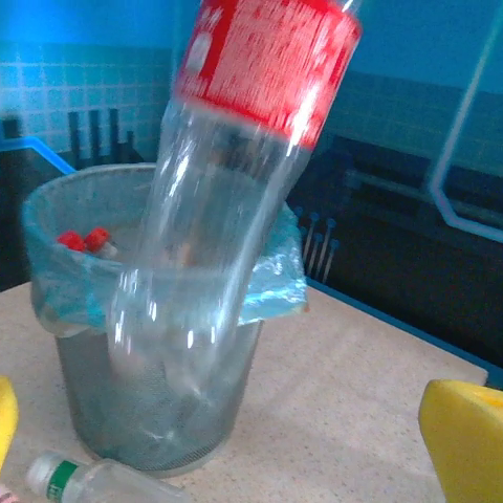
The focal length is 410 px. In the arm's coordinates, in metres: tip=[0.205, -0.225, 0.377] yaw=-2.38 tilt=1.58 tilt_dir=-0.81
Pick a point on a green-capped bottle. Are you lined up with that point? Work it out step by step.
Green-capped bottle: at (90, 482)
Going straight down, the gripper lands: below the picture
Error right in the picture ≈ -0.084 m
Error up in the picture ≈ 0.178 m
Picture right, in the arm's axes = (cos(yaw), sin(yaw)) = (cos(-2.38), sin(-2.38)) = (-0.724, -0.690)
Picture up, in the arm's axes = (-sin(yaw), cos(yaw)) = (0.690, -0.724)
Move = error right × picture right + error up × picture up = -0.084 × (-0.724, -0.690) + 0.178 × (0.690, -0.724) = (0.184, -0.071) m
New position = tip + move = (0.205, -0.225) + (0.184, -0.071) = (0.389, -0.296) m
Length of the move = √(0.184² + (-0.071)²) = 0.197 m
Lined up (within 0.02 m)? 0.197 ≥ 0.02, so no
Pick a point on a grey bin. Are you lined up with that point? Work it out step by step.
Grey bin: at (85, 393)
Going straight down, the gripper lands: below the picture
Error right in the picture ≈ -0.103 m
Error up in the picture ≈ 0.230 m
Picture right, in the arm's axes = (cos(yaw), sin(yaw)) = (cos(-2.38), sin(-2.38)) = (-0.724, -0.690)
Picture up, in the arm's axes = (-sin(yaw), cos(yaw)) = (0.690, -0.724)
Move = error right × picture right + error up × picture up = -0.103 × (-0.724, -0.690) + 0.230 × (0.690, -0.724) = (0.233, -0.095) m
New position = tip + move = (0.205, -0.225) + (0.233, -0.095) = (0.438, -0.320) m
Length of the move = √(0.233² + (-0.095)²) = 0.252 m
Lined up (within 0.02 m)? 0.252 ≥ 0.02, so no
